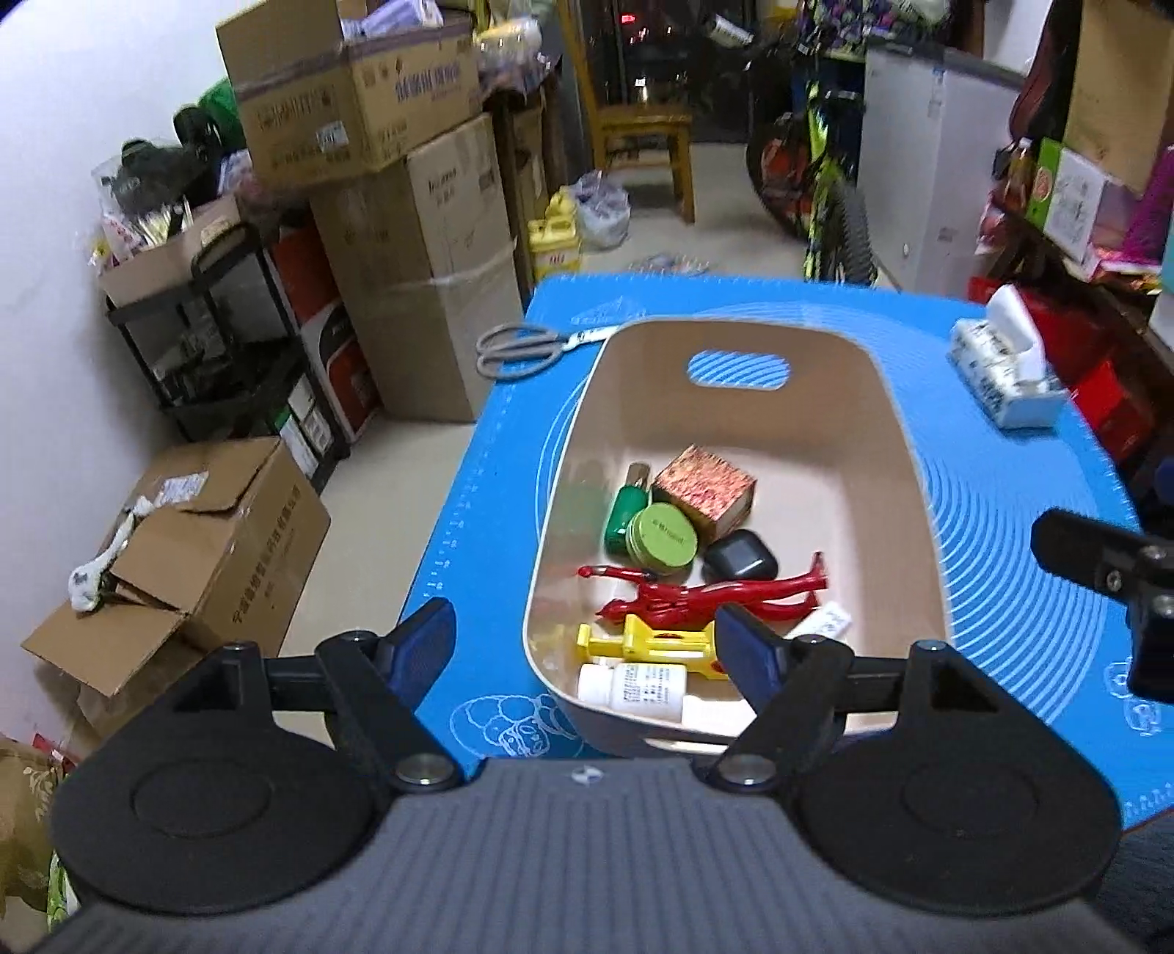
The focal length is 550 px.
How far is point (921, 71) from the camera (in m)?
1.000
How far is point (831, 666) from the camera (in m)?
0.085
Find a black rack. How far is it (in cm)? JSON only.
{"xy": [266, 369], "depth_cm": 92.9}
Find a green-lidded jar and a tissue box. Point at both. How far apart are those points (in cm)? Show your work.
Green-lidded jar: pixel (662, 538), depth ≈ 36.1 cm
Tissue box: pixel (984, 359), depth ≈ 45.1 cm
Offset in the image plane ≈ 39.7 cm
Depth offset = 45.1 − 36.1 = 9.0 cm
Straight-line distance = √(offset in the image plane² + depth offset²) = √(39.7² + 9.0²) = 40.7 cm
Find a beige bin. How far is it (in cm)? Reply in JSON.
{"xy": [825, 442], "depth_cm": 41.8}
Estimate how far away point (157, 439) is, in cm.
91.4
